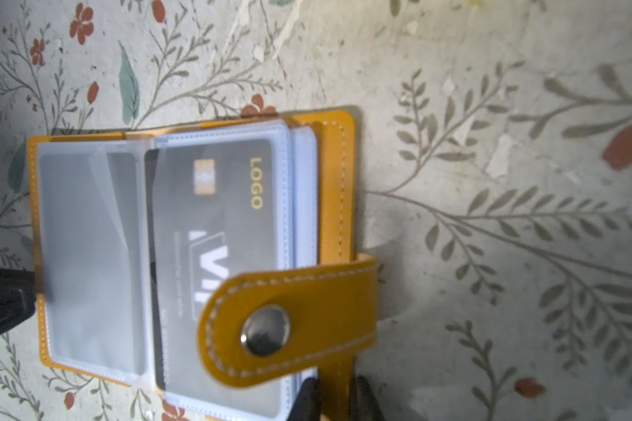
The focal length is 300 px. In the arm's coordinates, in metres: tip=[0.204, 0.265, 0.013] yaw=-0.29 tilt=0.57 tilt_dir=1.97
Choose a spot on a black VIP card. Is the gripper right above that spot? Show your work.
Black VIP card: at (213, 223)
Where the gripper would land: (334, 394)
Offset right in the image ~ -0.041 m
Offset up in the image ~ 0.051 m
Image right, in the arm's axes = (cos(yaw), sin(yaw)) = (cos(-0.29), sin(-0.29)) = (0.958, -0.286)
Image up, in the arm's axes = (-sin(yaw), cos(yaw)) = (0.286, 0.958)
Move = offset right * image right + offset up * image up = -0.041 * (0.958, -0.286) + 0.051 * (0.286, 0.958) = (-0.025, 0.061) m
New position = tip + move = (0.204, 0.265) + (-0.025, 0.061) = (0.179, 0.326) m
Distance to move = sqrt((-0.025)**2 + 0.061**2) = 0.066 m
Lined up (within 0.02 m)? 0.066 >= 0.02, so no
